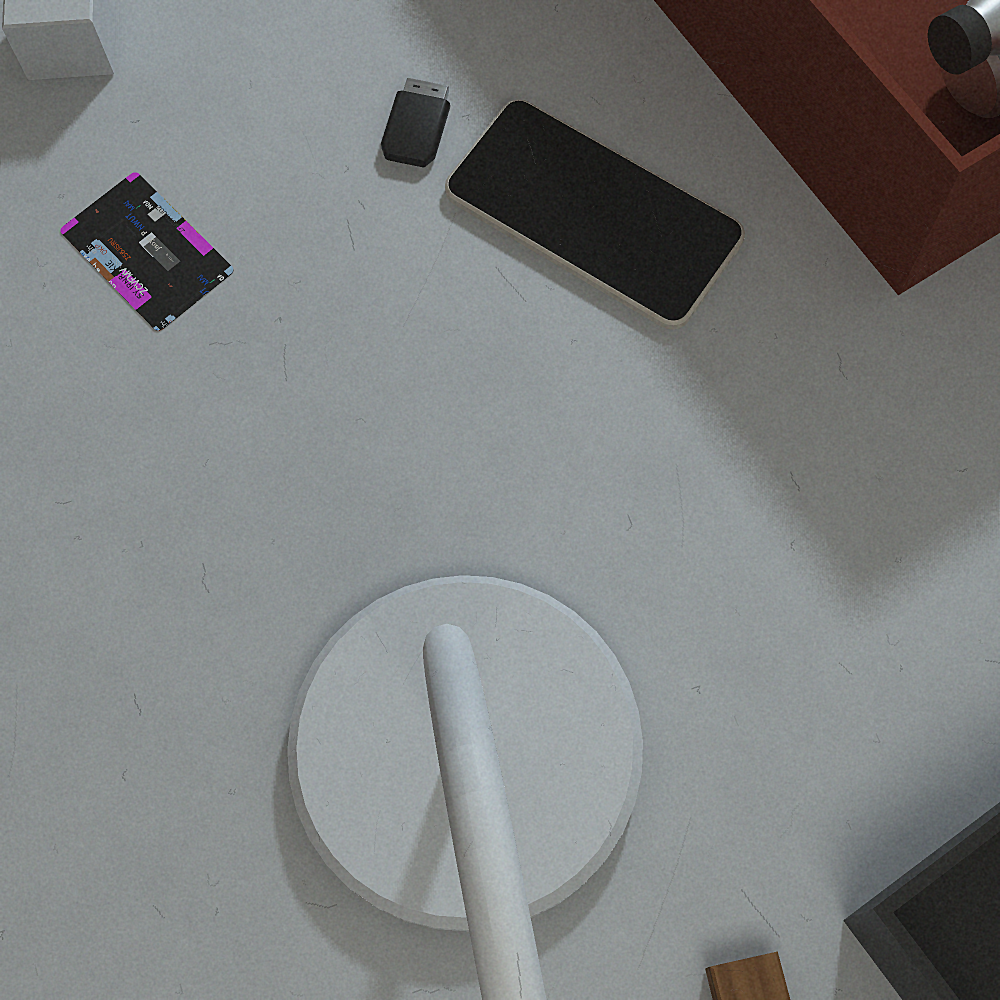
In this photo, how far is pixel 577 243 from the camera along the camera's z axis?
80.5cm

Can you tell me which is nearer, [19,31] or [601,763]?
[601,763]

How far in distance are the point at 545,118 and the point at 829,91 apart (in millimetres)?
161

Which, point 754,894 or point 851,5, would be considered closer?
point 754,894

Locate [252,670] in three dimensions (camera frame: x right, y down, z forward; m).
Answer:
(-0.121, 0.083, 0.736)

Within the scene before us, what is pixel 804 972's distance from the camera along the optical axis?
684 mm

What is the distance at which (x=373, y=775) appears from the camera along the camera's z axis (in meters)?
0.700

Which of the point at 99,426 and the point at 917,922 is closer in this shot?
the point at 917,922

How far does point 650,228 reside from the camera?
0.807m

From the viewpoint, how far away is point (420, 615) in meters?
0.725

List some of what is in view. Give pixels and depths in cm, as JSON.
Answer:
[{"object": "plug", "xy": [416, 123], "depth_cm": 83.0}, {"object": "cube", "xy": [61, 36], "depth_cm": 82.0}]

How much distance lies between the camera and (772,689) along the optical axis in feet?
2.392

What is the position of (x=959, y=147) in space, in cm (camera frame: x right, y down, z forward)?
(25.2, -19.3, 82.8)

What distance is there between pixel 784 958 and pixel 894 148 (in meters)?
0.385

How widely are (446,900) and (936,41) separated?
475 mm

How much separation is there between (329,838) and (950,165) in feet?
1.376

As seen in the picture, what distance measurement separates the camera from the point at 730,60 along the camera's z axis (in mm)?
825

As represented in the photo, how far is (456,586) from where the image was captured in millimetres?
730
